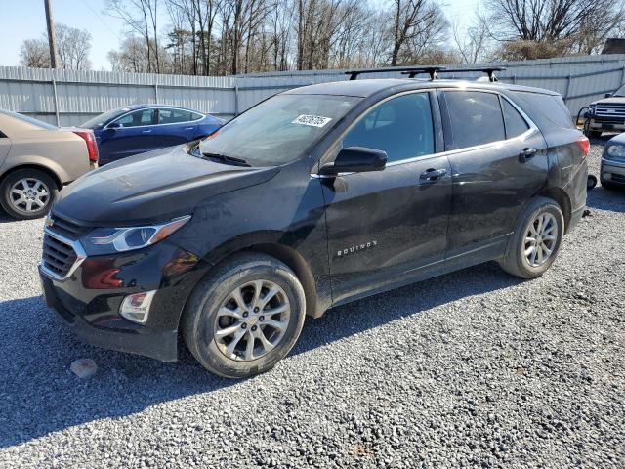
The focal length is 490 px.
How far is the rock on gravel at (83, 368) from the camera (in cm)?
303.5
